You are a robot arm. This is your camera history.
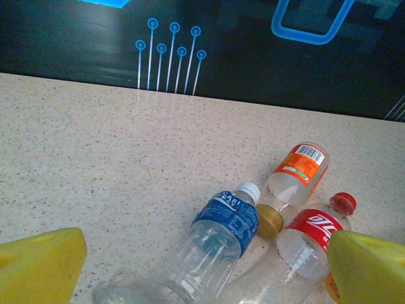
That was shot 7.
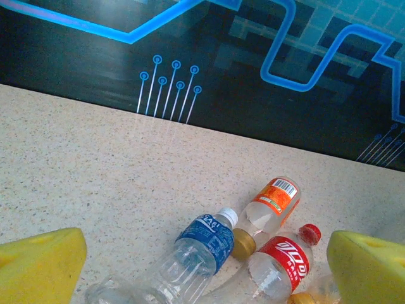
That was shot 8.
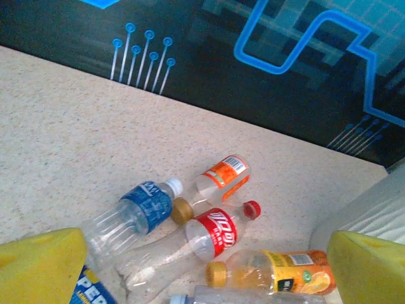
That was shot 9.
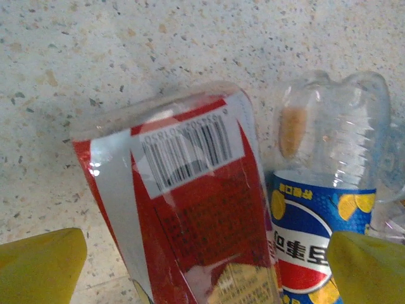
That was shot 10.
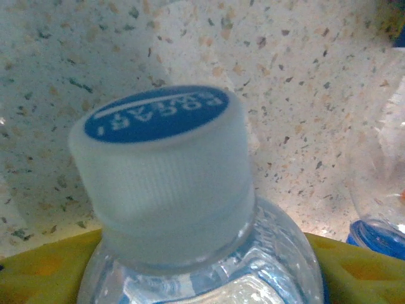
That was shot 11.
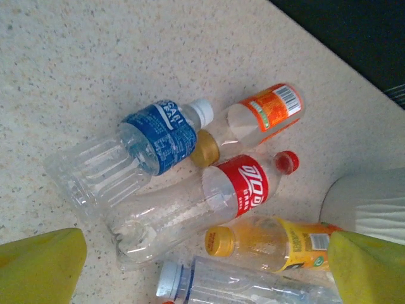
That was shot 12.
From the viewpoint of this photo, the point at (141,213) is 210 millimetres away.
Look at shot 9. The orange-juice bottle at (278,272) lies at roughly 326 millimetres from the camera.
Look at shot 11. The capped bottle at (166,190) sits 58 millimetres from the camera.
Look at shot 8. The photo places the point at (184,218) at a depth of 367 millimetres.
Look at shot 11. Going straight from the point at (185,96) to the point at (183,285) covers 51 millimetres.
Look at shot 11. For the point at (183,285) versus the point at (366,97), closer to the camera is the point at (183,285).
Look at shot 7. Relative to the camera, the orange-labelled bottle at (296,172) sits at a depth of 318 millimetres.
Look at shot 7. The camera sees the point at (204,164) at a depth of 376 millimetres.
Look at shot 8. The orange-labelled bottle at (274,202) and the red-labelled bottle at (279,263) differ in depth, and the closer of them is the red-labelled bottle.
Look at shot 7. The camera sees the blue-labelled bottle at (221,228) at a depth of 235 millimetres.
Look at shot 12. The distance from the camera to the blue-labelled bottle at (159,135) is 208 millimetres.
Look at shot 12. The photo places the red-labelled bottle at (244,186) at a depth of 246 millimetres.
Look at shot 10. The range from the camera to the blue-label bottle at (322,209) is 131 millimetres.
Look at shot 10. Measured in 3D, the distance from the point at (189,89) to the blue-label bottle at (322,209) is 98 millimetres.
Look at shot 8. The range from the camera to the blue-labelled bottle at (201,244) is 273 millimetres.
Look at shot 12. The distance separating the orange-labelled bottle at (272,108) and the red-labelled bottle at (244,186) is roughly 103 millimetres.
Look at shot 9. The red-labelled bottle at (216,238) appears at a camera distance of 325 millimetres.
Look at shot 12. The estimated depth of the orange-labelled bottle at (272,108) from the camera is 286 millimetres.
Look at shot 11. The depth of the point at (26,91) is 62 millimetres.
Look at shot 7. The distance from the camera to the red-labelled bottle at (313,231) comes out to 254 millimetres.
